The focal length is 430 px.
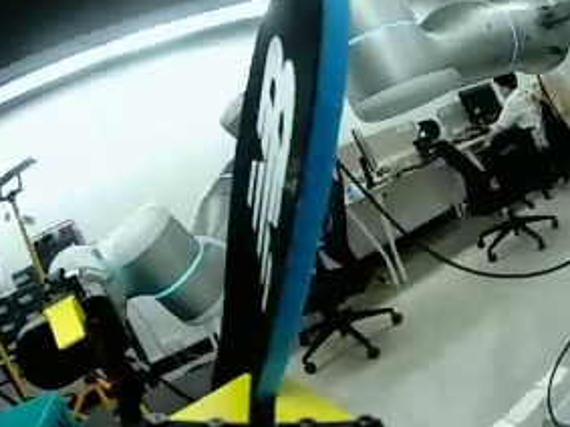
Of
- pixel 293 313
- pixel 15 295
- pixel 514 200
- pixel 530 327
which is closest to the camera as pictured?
pixel 293 313

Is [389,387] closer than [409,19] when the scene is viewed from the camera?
No

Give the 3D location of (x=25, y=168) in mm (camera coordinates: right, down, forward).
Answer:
(-1599, -293, 2267)

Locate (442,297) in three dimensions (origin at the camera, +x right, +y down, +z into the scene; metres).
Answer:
(1.043, 0.544, 2.640)

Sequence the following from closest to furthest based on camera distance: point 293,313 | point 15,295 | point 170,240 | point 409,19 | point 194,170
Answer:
1. point 293,313
2. point 409,19
3. point 170,240
4. point 15,295
5. point 194,170

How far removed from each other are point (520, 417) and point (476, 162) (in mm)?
2071

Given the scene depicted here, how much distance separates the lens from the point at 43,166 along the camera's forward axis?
3.05 meters

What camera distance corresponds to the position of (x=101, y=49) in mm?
2874

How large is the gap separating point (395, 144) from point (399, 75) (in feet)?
12.18

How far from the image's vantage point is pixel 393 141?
398.3cm

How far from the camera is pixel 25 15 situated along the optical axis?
2796 mm

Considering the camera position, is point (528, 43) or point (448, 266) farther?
point (448, 266)

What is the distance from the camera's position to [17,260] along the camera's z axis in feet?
9.51

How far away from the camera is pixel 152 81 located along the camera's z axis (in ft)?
11.13

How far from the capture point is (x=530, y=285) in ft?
7.25

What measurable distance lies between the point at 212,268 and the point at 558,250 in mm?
2688

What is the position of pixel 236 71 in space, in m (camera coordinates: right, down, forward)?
(-0.418, -1.266, 3.621)

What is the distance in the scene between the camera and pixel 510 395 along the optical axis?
1.42 metres

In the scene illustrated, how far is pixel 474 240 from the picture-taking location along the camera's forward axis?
11.233 feet

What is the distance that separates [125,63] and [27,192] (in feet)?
4.53

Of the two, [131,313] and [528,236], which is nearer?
[528,236]

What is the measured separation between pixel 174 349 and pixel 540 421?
2.83 metres

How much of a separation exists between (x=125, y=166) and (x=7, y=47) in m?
1.49
